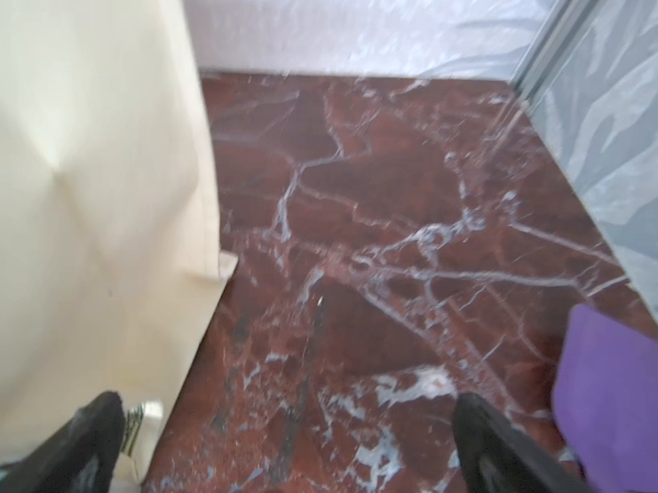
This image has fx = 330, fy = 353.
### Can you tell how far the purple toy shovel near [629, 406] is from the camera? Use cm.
It's about 19.9 cm away.

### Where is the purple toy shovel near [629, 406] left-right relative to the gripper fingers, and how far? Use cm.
For the purple toy shovel near [629, 406]: 20.4 cm right.

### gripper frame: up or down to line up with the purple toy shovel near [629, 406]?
For pointing at the purple toy shovel near [629, 406], the required vertical shift in the end effector's frame is down.

